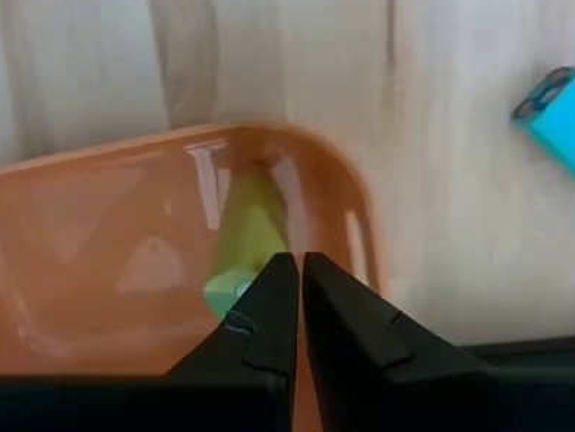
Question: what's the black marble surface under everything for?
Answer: it's not black marble, it looks like pale wood

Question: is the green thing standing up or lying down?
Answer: lying on its side

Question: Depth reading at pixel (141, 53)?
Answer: ~16.4 cm

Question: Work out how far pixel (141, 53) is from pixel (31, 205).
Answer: ~7.3 cm

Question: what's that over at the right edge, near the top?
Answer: it's a bright blue object with a dark patterned end, partly cut off by the edge of the photo.

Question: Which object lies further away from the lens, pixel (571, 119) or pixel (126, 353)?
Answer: pixel (126, 353)

